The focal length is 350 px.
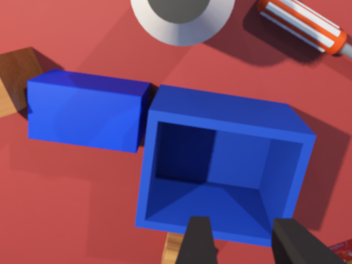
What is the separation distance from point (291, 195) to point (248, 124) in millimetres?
66

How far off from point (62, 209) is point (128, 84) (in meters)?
0.165

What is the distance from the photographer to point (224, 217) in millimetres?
297

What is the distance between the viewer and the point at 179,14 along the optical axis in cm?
15.8

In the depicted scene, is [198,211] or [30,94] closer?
[30,94]

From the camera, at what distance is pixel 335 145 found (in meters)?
0.335

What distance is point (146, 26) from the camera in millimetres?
201

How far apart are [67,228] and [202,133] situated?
0.606 ft

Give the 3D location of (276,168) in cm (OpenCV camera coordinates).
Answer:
(8.7, 3.1, 30.2)

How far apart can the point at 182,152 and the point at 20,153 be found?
0.165 m

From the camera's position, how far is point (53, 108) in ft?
0.921

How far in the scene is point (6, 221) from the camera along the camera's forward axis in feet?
1.269

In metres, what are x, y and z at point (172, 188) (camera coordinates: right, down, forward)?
(-0.004, 0.053, 0.330)

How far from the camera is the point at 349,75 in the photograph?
311mm

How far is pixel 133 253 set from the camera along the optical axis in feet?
1.288
